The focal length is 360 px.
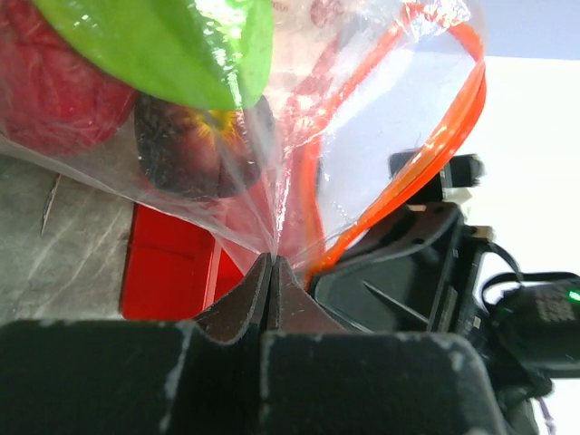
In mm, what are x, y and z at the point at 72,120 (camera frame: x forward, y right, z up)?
(123, -75, 35)

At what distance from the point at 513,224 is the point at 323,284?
739 millimetres

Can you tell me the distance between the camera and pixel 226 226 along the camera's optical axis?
148 millimetres

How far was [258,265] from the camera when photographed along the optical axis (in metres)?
0.128

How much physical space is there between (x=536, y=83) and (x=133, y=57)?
3.053 feet

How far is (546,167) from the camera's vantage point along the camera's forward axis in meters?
0.743

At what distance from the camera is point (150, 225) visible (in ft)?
0.846

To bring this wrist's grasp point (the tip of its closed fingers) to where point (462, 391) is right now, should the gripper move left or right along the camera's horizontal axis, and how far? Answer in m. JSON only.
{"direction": "right", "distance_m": 0.021}

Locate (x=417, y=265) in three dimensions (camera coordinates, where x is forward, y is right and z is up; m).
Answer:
(0.204, 0.074, -0.026)

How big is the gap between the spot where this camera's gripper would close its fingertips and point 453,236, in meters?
0.121

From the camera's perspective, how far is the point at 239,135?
0.124 m

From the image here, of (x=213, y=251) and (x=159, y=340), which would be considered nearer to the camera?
(x=159, y=340)

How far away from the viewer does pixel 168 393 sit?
0.106ft

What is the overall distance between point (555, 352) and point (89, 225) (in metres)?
0.314

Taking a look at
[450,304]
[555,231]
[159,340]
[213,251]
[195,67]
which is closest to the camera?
[159,340]

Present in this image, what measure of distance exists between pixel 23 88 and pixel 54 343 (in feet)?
0.399

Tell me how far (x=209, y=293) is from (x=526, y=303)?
21.4 cm

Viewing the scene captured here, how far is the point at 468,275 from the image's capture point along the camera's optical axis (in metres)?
0.211

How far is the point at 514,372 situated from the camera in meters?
0.262

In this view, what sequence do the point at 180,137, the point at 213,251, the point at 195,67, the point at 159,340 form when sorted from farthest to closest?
1. the point at 213,251
2. the point at 180,137
3. the point at 195,67
4. the point at 159,340

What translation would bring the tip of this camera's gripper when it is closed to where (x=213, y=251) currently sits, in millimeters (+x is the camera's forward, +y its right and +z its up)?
(84, -43, -3)

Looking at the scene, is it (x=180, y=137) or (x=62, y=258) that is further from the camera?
(x=62, y=258)

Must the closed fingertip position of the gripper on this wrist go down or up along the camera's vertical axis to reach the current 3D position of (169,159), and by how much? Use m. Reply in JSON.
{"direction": "up", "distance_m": 0.040}

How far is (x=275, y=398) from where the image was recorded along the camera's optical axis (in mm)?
29

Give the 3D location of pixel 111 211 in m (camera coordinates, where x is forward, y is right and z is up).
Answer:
(0.244, -0.123, 0.006)

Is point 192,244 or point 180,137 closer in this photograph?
point 180,137
